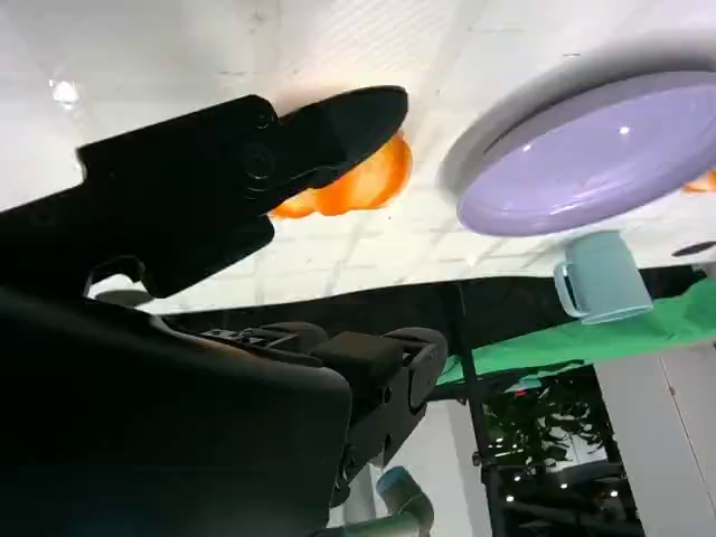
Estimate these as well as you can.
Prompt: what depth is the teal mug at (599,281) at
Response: The teal mug at (599,281) sits about 0.50 m away.

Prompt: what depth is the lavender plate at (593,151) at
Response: The lavender plate at (593,151) sits about 0.32 m away.

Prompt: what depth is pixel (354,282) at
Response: Pixel (354,282) sits about 0.56 m away.

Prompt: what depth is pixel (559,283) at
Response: Pixel (559,283) sits about 0.51 m away.

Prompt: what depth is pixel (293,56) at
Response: Pixel (293,56) sits about 0.20 m away.

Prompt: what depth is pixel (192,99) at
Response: Pixel (192,99) sits about 0.22 m away.

